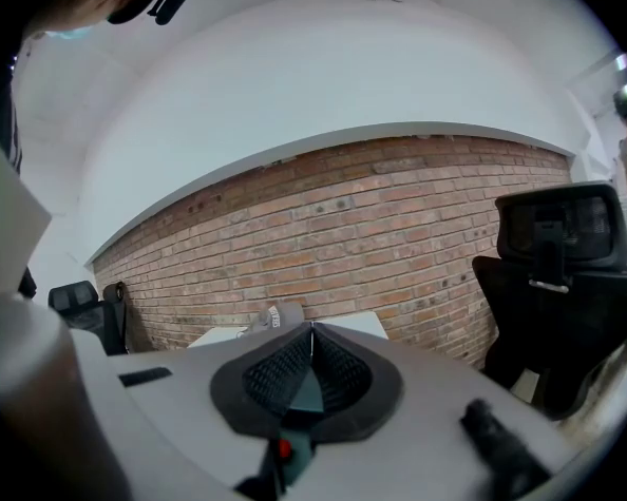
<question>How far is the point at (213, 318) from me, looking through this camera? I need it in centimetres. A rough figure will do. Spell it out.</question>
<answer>seventy-three centimetres</answer>
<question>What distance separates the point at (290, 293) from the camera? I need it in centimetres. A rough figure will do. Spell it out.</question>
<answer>sixty-six centimetres</answer>
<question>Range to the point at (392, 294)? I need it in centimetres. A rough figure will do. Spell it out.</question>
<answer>sixty-one centimetres</answer>
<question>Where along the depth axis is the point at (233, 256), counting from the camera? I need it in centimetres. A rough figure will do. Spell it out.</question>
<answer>sixty-eight centimetres</answer>
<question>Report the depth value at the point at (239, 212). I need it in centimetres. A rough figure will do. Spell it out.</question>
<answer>sixty-six centimetres</answer>
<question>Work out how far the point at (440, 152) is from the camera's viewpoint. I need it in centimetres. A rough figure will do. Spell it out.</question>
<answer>fifty-three centimetres</answer>
